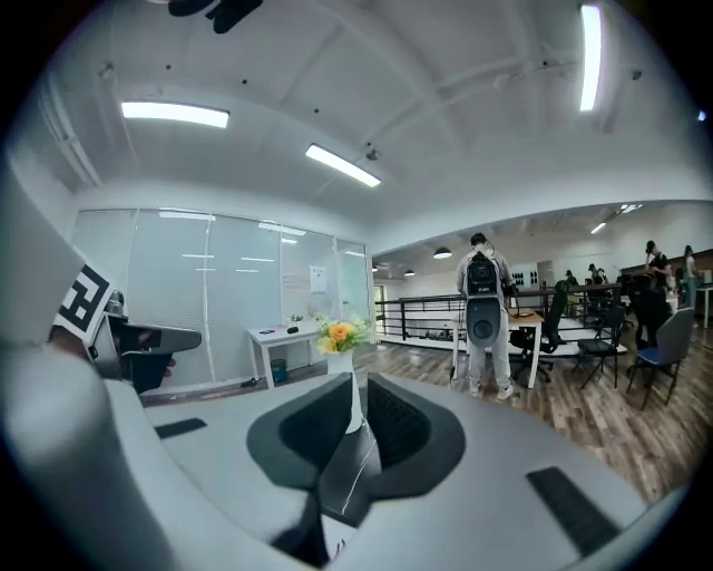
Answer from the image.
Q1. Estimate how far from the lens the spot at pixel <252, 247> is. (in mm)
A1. Somewhere near 2325 mm.

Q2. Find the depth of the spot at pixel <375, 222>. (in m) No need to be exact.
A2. Somewhere near 4.07 m.

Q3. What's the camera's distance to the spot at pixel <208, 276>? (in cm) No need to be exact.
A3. Roughly 188 cm from the viewpoint.

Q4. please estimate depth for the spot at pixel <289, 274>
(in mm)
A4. 2722 mm from the camera.

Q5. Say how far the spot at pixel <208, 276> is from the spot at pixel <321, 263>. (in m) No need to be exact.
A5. The distance is about 1.91 m.

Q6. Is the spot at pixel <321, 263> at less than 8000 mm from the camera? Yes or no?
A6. Yes

